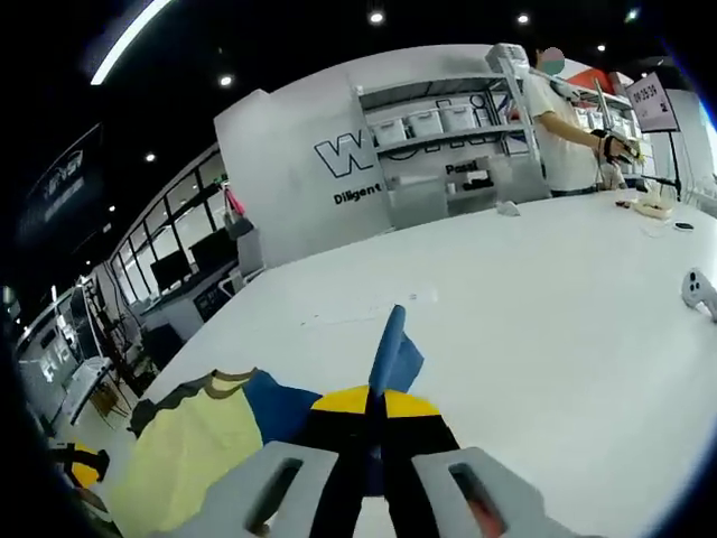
The real-world distance between the blue sleeve seen at (x=390, y=342) and the surface at (x=372, y=303) is approximately 0.33 metres.
The straight-line distance between the surface at (x=419, y=166) and the surface at (x=476, y=92) is 1.29 metres.
Between the surface at (x=280, y=201) and the blue sleeve seen at (x=390, y=342), the one lying at greater depth is the surface at (x=280, y=201).
The scene depth at the surface at (x=372, y=303) is 0.47 metres.
From the lens, the surface at (x=419, y=166) is about 2.34 metres away.
Between the surface at (x=187, y=239) and the surface at (x=363, y=226), the distance is 3.21 metres.
The distance between the lens and the surface at (x=363, y=226) is 2.62 metres.
Relative to the camera, the surface at (x=187, y=239) sits at a depth of 3.19 metres.
